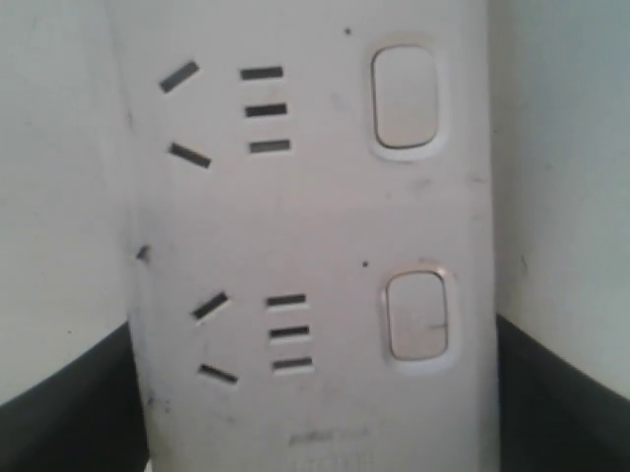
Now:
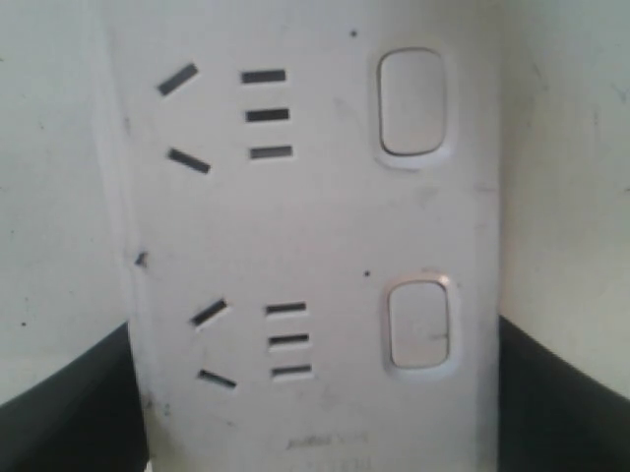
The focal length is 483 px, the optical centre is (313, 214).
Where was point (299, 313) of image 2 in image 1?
moved
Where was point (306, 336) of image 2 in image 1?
moved
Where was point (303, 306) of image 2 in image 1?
moved
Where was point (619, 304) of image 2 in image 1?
out of view
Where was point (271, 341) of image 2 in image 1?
moved
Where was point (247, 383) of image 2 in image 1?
moved
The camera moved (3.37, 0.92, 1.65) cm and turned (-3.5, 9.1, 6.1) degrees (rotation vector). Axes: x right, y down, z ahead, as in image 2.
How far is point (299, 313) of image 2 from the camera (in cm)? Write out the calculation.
Match in image 1: it moved, so can't triangulate
Estimated depth ~ 7.4 cm
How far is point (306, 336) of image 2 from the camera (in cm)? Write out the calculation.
Match in image 1: it moved, so can't triangulate
Estimated depth ~ 7.6 cm
